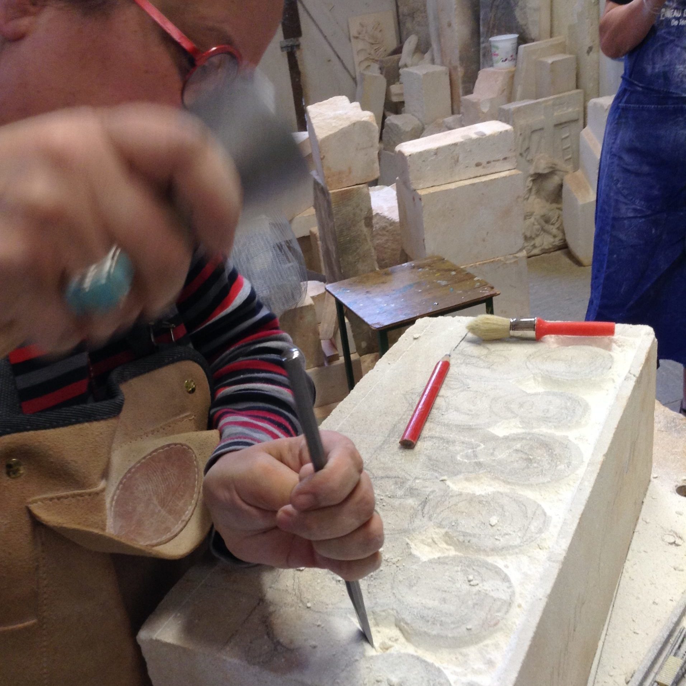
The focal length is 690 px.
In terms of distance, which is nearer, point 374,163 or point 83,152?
point 83,152

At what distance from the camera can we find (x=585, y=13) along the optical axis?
4.25m

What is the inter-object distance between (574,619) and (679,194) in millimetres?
1452

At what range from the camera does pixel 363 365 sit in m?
3.00

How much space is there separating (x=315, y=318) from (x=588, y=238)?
89.9 inches

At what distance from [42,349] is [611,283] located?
194cm

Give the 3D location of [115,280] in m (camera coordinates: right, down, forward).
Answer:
(-0.12, -0.03, 0.36)

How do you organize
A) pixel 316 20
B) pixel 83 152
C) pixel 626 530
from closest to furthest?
pixel 83 152
pixel 626 530
pixel 316 20

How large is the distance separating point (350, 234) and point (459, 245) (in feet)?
1.54

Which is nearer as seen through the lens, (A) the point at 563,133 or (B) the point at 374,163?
(B) the point at 374,163

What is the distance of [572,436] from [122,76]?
2.65 feet

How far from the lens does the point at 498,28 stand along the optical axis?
4.93 metres

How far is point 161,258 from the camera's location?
0.37m

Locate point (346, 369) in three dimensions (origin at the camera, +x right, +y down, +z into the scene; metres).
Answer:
(0.01, 0.10, 2.74)

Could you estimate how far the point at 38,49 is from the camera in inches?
18.6

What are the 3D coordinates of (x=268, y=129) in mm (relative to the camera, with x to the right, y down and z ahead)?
(-54, -153, 494)

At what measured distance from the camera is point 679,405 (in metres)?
2.73

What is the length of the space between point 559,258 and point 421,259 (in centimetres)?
208

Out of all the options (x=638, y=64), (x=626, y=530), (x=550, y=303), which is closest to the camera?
(x=626, y=530)

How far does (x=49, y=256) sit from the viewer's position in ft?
1.11

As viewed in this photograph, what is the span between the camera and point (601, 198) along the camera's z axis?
2.09m

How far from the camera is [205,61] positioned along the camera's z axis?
0.49 metres

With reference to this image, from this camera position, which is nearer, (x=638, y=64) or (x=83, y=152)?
(x=83, y=152)
